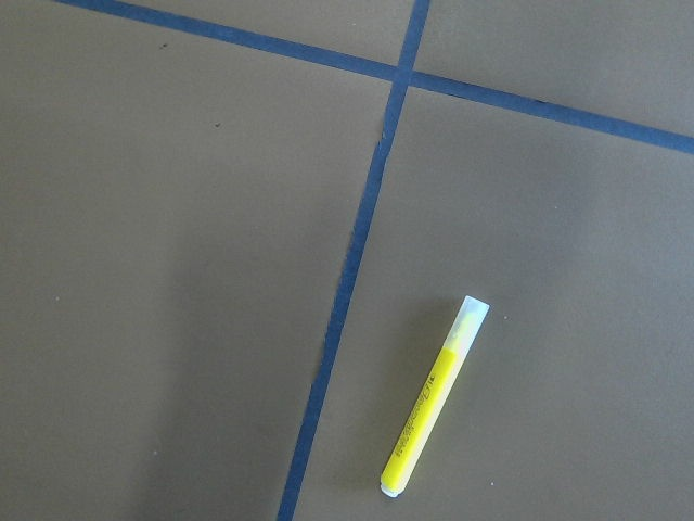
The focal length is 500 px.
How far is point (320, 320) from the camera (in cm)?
32.5
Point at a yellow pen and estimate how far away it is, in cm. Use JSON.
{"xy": [429, 402], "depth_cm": 31.2}
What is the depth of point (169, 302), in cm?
33.0
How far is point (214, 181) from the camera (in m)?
0.330
